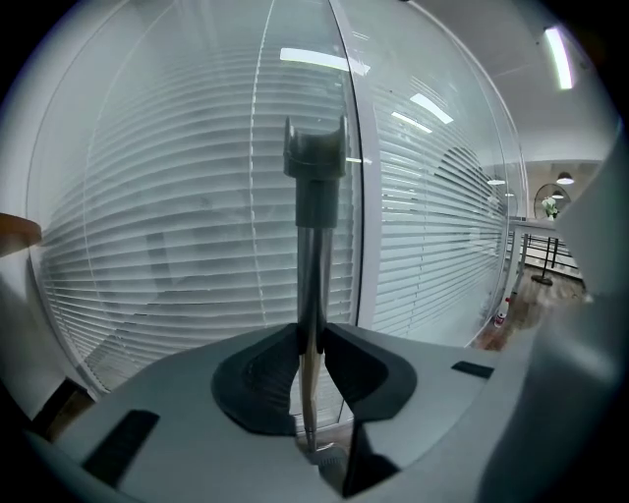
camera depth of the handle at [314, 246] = 8 centimetres
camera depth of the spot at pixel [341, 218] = 22 centimetres
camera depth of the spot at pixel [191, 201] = 16 centimetres
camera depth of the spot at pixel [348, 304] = 25 centimetres
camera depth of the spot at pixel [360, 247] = 23 centimetres
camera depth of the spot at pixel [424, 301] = 31 centimetres
